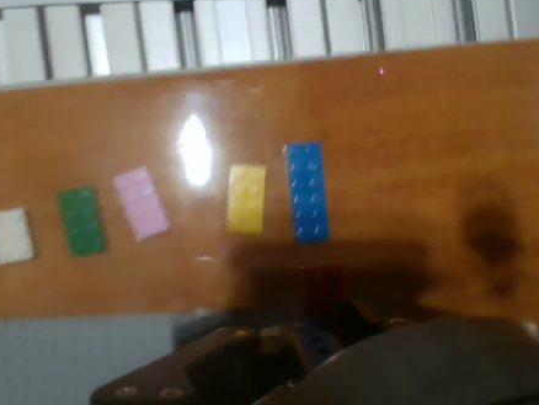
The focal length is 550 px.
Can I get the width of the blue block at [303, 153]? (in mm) 16 millimeters, roughly.
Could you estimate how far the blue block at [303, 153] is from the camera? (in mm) It's roughly 263 millimeters from the lens.
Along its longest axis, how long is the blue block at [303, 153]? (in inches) I'd say 1.8 inches.
